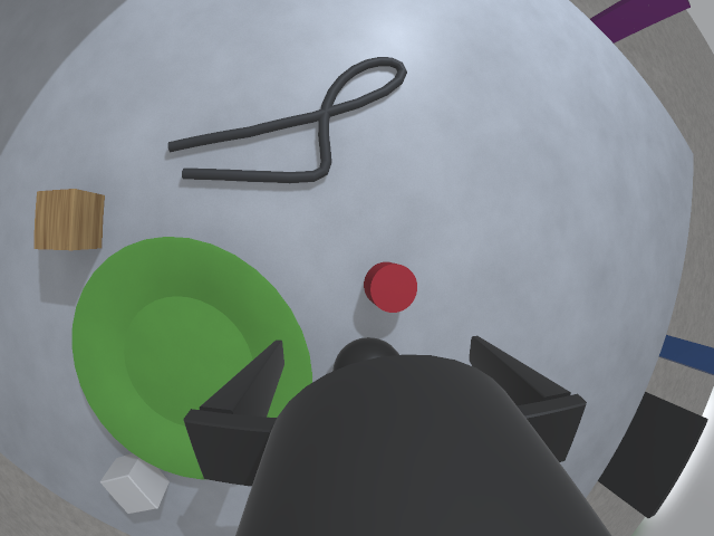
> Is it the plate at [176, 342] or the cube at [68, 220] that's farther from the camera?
The plate lies farther out.
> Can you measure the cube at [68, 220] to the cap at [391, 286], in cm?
It comes to 18.3 cm.
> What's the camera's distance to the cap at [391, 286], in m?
It's roughly 0.174 m from the lens.
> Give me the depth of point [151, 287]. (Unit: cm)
About 15.7 cm.
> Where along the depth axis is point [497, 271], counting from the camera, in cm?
The depth is 20.6 cm.
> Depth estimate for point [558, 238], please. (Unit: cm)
Point [558, 238] sits about 21.6 cm away.
